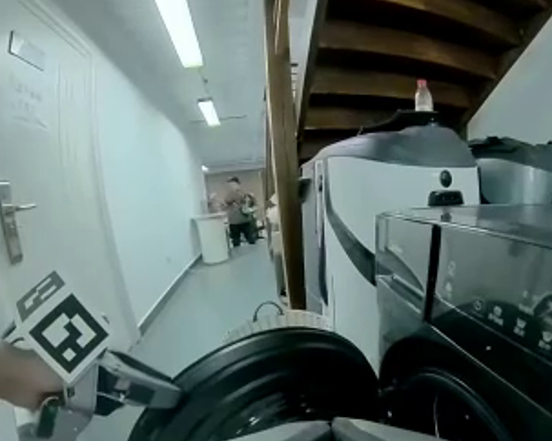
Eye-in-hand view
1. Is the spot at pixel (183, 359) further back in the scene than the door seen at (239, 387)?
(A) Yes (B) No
A
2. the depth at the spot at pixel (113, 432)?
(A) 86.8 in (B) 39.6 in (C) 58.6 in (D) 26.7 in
B
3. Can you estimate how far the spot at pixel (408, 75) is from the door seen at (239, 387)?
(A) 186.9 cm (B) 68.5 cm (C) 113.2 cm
A
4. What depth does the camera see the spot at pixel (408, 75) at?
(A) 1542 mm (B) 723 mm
A
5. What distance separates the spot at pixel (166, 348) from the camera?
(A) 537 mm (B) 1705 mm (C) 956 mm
B
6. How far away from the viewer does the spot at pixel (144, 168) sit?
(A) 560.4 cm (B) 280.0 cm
B
